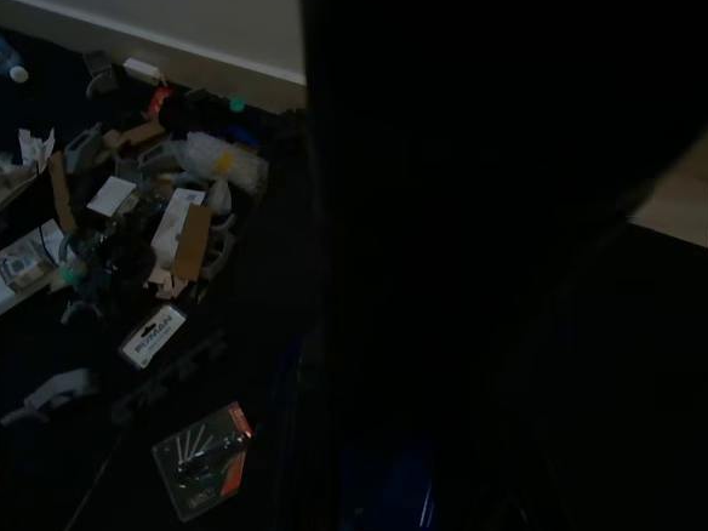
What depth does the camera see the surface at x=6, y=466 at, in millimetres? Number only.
662
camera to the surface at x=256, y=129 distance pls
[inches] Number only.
38.3
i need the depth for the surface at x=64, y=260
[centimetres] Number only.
79.3
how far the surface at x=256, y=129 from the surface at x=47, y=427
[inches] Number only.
24.7
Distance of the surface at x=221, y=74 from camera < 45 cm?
Nope.
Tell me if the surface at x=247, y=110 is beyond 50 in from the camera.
Nope.
